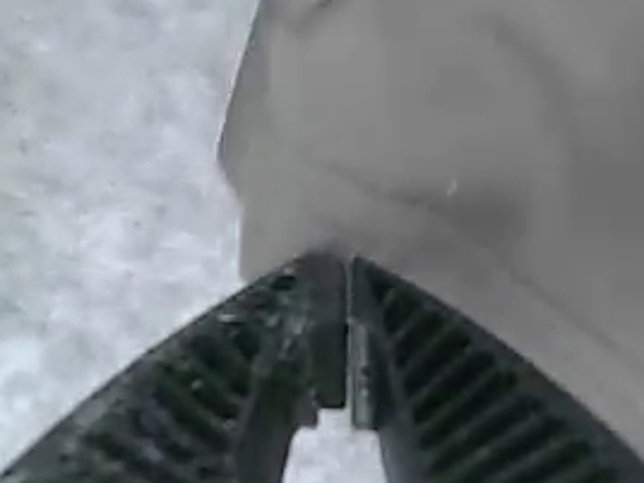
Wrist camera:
**Question:** Please report the distance between the lens and the spot at <169, 464>. [centimeters]
**Answer:** About 9.8 centimetres.

**Question:** does the spot at <328, 121> exceed 7 centimetres in distance from the camera
Write 1 for yes and 0 for no.
**Answer:** 1

**Question:** How far from the spot at <525, 239> is the spot at <169, 464> (centimeters)?
**Answer:** About 7.7 centimetres.

**Question:** Checking: how far is the spot at <277, 433> from my camera right now (centimeters)?
**Answer:** About 11.6 centimetres.

**Question:** What's the depth of the spot at <525, 239> in this frame (centimeters)?
**Answer:** About 15.9 centimetres.

**Question:** How far does the camera sit from the spot at <61, 97> (centimeters)?
**Answer:** About 15.6 centimetres.

